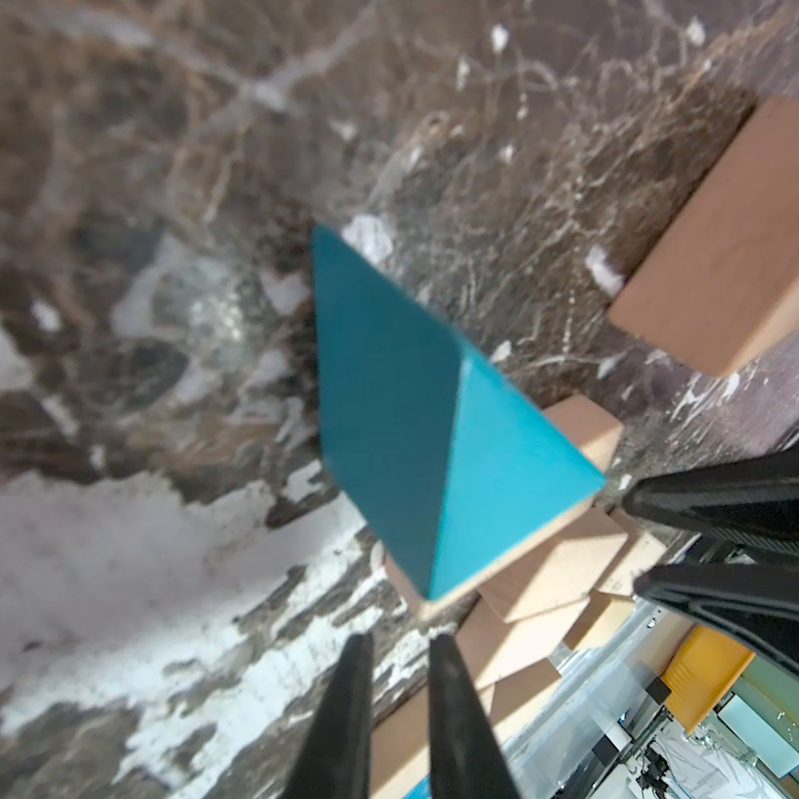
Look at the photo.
[request] How far apart sideways are the gripper tips and the blue triangle located at (424, 425), and in what direction?
[reply] 2 mm right
[request] How far from the camera would you say the blue triangle located at (424, 425) is?
[reply] Approx. 55 mm
